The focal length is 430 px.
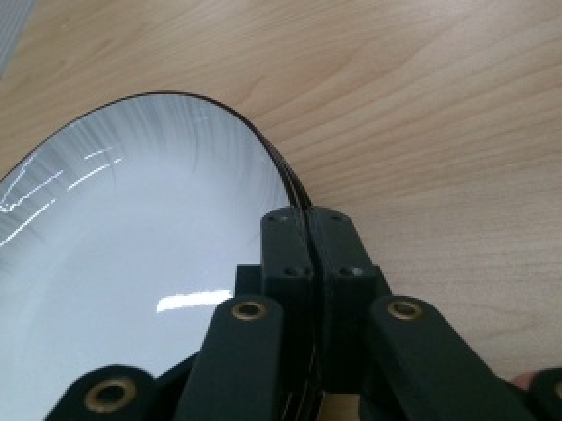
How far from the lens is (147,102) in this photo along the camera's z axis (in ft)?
0.56

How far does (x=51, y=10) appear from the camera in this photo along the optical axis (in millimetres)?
401

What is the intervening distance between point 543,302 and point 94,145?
180 mm

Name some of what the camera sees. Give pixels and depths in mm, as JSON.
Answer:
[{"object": "plates", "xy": [108, 277], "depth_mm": 184}]

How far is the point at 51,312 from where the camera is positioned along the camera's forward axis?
0.19 meters

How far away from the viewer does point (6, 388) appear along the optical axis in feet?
0.58

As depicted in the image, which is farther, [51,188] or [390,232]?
[51,188]

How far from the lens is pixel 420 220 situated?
15.3 cm

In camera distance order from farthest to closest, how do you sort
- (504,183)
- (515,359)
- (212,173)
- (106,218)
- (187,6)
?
(187,6) → (106,218) → (212,173) → (504,183) → (515,359)

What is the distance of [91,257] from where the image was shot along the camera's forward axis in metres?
0.19

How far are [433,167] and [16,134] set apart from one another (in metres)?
0.30

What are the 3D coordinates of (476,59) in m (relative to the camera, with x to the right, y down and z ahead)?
(0.079, -0.061, 0.174)

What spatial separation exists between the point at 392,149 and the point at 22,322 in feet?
0.59

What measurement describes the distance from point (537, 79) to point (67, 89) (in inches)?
11.80

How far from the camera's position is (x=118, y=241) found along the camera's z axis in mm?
187

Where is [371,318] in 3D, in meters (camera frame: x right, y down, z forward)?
(0.015, 0.018, 0.072)

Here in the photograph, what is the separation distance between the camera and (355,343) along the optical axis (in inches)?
3.06

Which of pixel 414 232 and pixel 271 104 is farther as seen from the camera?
pixel 271 104
